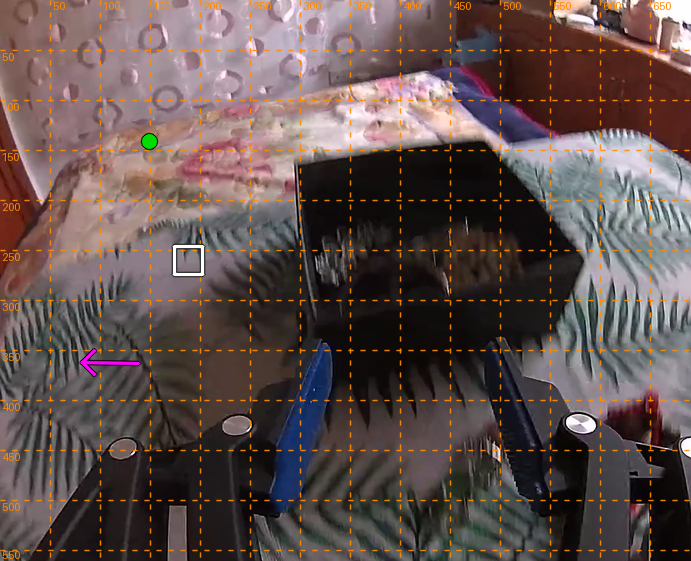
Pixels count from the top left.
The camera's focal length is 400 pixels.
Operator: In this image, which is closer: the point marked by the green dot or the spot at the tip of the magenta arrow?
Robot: the spot at the tip of the magenta arrow
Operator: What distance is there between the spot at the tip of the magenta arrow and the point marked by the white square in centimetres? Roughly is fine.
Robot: 11 centimetres
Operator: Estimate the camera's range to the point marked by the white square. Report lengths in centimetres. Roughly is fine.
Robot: 28 centimetres
